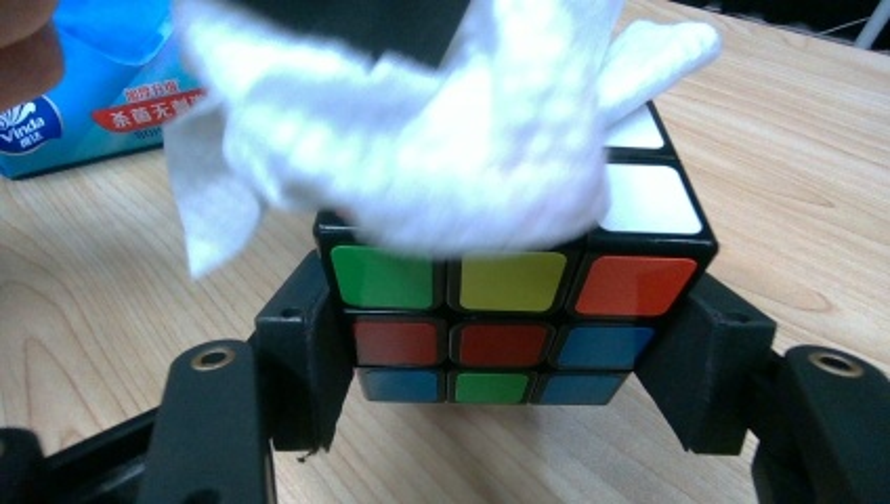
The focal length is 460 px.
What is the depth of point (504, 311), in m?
0.076
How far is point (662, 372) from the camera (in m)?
0.081
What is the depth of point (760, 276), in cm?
18.2
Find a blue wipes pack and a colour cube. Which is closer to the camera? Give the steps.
Blue wipes pack: at (124, 89), depth: about 22.6 cm
Colour cube: at (521, 328), depth: about 7.9 cm
Depths: 7.9 < 22.6
Closer to the camera: colour cube
